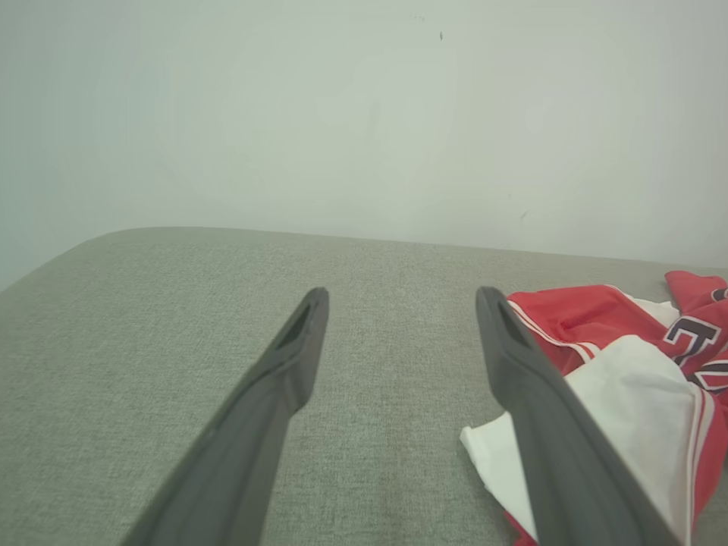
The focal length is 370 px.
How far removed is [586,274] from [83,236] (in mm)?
778

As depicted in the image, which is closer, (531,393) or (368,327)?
(531,393)

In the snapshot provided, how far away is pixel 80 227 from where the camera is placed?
2.118ft

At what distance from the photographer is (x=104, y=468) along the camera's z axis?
19.0 centimetres

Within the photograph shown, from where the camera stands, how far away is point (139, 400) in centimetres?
22.6

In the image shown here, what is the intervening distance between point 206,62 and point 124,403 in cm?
49.0

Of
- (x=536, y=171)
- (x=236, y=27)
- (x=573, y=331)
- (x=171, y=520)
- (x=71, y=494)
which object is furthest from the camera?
(x=536, y=171)

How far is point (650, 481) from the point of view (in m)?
0.16

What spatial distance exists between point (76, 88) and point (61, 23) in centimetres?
8.2

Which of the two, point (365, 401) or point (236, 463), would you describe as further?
point (365, 401)

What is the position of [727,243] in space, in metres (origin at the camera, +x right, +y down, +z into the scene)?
(0.686, -0.059, 0.612)

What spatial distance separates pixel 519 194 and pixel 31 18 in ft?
2.45

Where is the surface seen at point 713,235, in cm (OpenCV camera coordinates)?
(64.9, -7.2, 60.8)

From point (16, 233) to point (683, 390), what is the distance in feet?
2.98

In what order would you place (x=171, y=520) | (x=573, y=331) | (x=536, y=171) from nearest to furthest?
(x=171, y=520) < (x=573, y=331) < (x=536, y=171)

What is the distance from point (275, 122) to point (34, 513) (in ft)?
1.70

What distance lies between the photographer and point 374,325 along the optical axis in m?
0.29

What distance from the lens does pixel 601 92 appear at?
0.52 meters

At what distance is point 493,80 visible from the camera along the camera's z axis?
20.66 inches

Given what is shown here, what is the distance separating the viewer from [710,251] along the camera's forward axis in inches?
24.46

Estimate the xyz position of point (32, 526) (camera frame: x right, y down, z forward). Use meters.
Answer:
(-0.152, 0.116, 0.165)

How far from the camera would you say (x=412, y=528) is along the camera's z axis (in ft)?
0.55

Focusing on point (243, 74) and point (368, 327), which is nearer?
point (368, 327)
